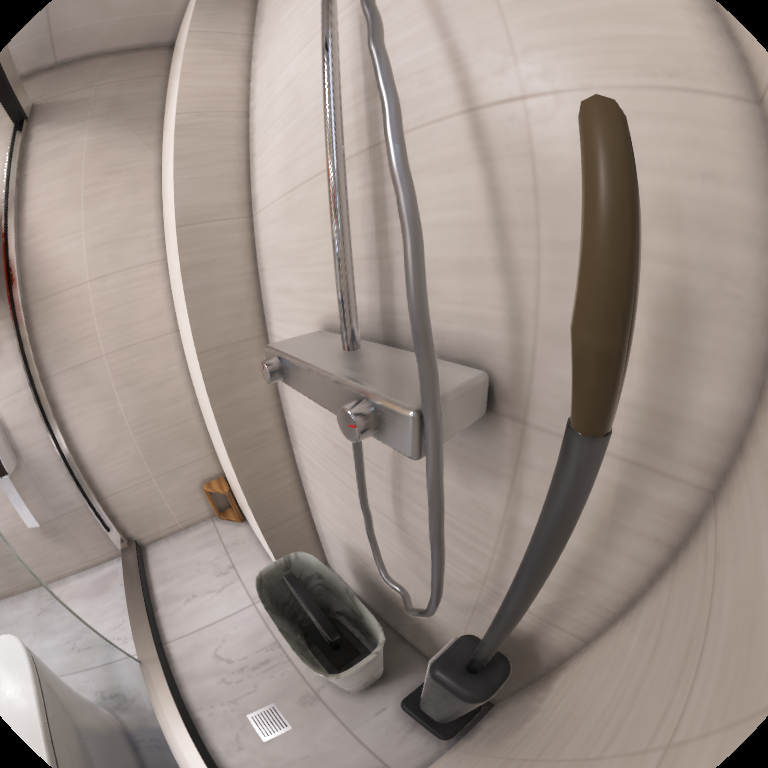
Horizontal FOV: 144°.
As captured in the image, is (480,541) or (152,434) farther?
(152,434)

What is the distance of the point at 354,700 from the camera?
57.0 cm

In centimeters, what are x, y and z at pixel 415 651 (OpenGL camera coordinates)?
(10.4, -88.0, -73.2)

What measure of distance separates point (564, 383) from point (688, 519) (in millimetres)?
179

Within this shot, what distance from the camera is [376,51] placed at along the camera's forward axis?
0.137 m

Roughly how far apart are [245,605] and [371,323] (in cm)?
118.0

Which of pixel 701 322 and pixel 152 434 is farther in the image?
pixel 152 434

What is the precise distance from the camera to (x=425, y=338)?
0.652 feet

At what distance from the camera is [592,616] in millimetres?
243

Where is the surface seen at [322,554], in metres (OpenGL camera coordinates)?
(-0.243, -0.675, -1.066)

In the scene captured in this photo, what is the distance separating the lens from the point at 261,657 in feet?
2.263

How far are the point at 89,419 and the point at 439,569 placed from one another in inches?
54.60

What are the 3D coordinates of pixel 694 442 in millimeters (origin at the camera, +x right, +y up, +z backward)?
(238, -45, -145)

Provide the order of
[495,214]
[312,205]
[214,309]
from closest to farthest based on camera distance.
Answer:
[495,214]
[312,205]
[214,309]

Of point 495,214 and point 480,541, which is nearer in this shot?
point 495,214

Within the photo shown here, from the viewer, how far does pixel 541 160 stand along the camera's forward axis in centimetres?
17.4

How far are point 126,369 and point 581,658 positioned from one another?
1.536 metres

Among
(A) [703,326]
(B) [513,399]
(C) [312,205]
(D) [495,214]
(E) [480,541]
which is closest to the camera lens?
(A) [703,326]

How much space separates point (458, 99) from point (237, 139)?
615 millimetres

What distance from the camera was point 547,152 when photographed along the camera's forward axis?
0.547ft

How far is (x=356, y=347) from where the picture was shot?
0.356 metres

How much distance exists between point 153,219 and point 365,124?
1.088 m

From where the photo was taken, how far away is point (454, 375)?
27.9 cm
